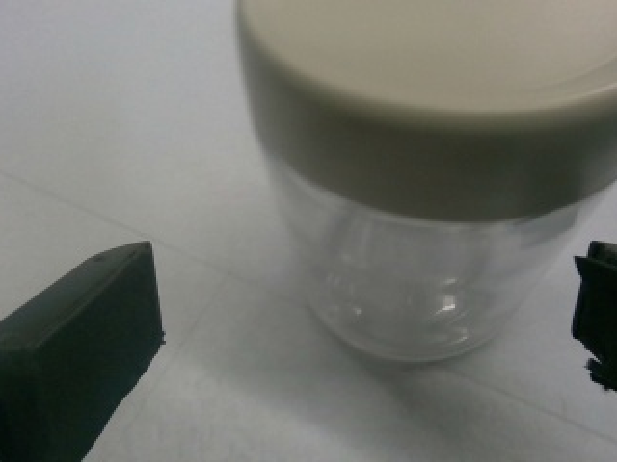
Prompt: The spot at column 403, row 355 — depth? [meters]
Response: 0.152m

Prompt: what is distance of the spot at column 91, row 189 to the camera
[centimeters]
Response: 21.2cm

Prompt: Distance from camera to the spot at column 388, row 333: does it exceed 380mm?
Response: No

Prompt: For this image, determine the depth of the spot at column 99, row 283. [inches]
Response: 2.9in

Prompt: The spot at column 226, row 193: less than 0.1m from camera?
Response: No

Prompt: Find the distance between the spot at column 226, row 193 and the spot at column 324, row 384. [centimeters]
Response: 10.0cm

